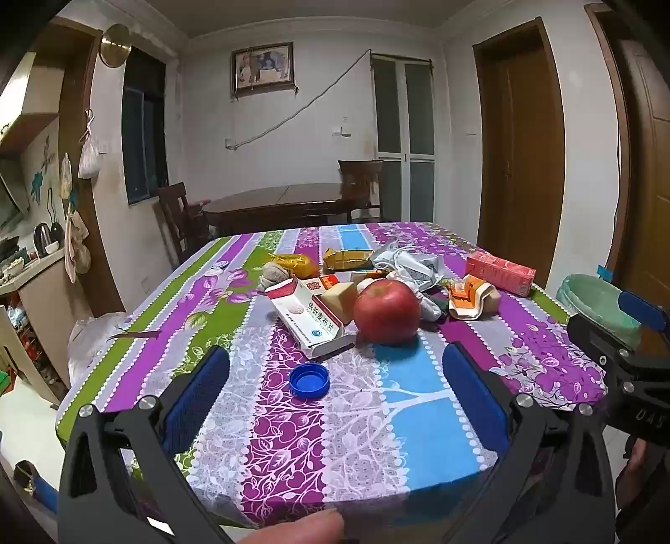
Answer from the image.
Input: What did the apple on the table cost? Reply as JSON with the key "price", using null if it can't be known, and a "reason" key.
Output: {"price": null, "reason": "The photo doesn't show what the apple cost."}
Input: What's the range from the camera to the blue bottle cap located at (308, 380) in metres?
Output: 0.243 metres.
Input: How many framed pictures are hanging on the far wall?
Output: There is one framed picture on the far wall.
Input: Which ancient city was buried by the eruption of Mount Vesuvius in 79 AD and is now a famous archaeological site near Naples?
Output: Pompeii was buried by the eruption of Mount Vesuvius in 79 AD.
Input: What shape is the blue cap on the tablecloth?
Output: Round, like a short disc
Input: From the camera, how far is the dark wooden table located at (280, 205) in metres?
Output: 1.228 metres.
